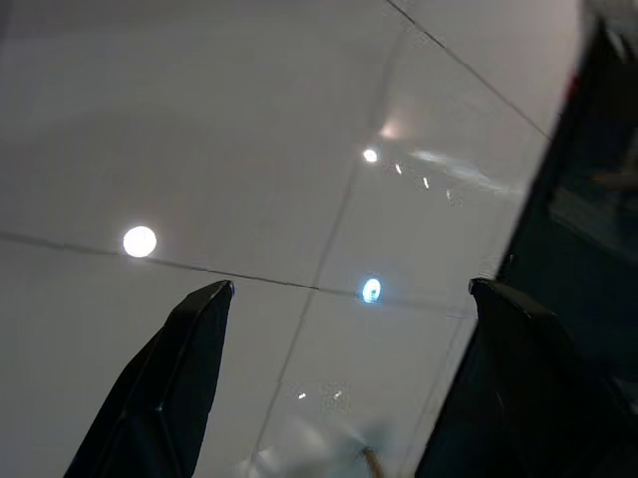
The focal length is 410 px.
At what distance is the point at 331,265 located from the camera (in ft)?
2.703

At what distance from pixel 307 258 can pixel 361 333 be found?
234 millimetres

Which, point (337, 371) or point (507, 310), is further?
point (337, 371)

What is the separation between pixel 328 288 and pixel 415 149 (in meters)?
0.346

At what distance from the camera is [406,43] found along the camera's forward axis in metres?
0.791

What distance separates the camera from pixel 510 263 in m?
1.172

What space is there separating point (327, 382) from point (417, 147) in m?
0.542

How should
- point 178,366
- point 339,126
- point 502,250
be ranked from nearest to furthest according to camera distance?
point 178,366 → point 339,126 → point 502,250

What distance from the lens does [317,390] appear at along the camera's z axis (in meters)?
0.874

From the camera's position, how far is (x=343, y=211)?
0.811m

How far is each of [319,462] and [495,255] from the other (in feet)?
2.289

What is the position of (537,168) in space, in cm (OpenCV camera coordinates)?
(60.1, -18.2, 110.9)

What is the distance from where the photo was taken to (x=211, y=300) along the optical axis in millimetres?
100

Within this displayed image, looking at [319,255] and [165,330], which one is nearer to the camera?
[165,330]

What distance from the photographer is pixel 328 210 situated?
2.606 ft

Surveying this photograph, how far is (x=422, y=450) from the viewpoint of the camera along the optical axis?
3.709 ft

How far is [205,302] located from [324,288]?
2.421 feet

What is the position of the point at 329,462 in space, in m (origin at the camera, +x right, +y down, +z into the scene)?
(0.026, 0.527, 0.940)

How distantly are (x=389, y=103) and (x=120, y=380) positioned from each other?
2.635ft

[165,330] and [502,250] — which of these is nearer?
[165,330]

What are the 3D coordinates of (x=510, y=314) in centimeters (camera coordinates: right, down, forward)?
(4.6, 1.9, 9.6)

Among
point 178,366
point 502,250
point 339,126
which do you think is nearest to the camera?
point 178,366

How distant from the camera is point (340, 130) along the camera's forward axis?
2.549 feet
